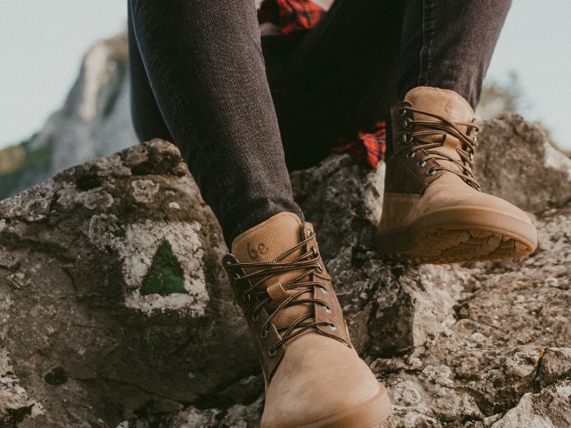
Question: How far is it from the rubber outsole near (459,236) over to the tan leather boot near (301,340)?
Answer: around 16.9 cm

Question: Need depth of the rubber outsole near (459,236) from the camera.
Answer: around 59.7 cm

